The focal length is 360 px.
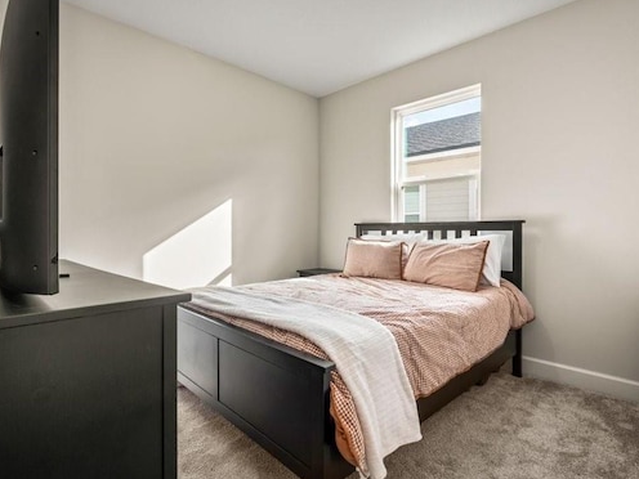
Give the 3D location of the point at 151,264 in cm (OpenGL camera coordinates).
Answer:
(-137, -20, -287)

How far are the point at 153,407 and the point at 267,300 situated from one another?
1298 mm

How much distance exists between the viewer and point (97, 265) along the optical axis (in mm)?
2567

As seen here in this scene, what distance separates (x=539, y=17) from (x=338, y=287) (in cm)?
248

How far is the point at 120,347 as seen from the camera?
72cm

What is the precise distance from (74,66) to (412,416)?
302cm

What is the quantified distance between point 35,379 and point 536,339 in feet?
9.95

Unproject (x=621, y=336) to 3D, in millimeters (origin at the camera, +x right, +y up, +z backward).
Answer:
(1953, -627, -2404)

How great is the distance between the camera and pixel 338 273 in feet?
11.4

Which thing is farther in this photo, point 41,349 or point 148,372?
point 148,372

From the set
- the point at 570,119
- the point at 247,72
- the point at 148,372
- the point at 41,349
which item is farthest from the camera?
the point at 247,72

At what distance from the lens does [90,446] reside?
2.23ft

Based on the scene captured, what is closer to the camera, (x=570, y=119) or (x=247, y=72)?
(x=570, y=119)

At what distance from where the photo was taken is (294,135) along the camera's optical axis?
406 centimetres

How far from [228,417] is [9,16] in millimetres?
1639

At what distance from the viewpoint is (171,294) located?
79cm

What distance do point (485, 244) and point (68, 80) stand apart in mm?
3153

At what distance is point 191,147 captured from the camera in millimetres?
3131

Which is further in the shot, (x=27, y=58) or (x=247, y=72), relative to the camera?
(x=247, y=72)

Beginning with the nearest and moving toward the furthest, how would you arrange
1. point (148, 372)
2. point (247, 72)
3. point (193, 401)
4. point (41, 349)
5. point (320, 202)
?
point (41, 349), point (148, 372), point (193, 401), point (247, 72), point (320, 202)

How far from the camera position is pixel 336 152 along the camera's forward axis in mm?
4135

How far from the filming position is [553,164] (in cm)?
264

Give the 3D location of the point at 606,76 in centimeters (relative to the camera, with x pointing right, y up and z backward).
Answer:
(189, 108, -242)
